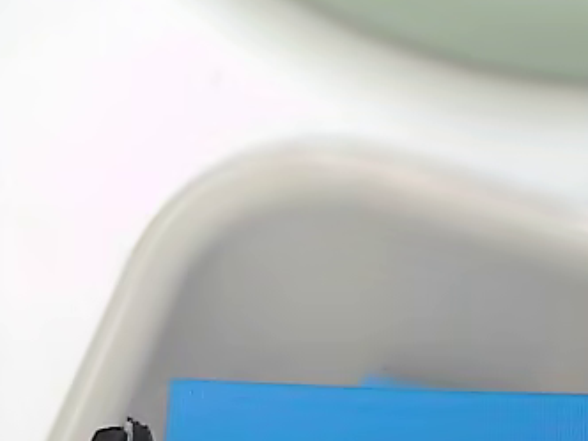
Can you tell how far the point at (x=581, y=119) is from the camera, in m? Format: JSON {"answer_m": 0.354}
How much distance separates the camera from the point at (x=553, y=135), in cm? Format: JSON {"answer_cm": 35.1}
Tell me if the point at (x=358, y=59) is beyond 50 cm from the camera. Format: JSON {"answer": false}
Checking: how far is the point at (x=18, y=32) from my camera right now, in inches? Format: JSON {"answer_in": 14.6}
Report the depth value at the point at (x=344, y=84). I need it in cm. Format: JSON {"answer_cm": 36.0}
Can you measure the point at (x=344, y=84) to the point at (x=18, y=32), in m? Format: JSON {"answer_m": 0.104}
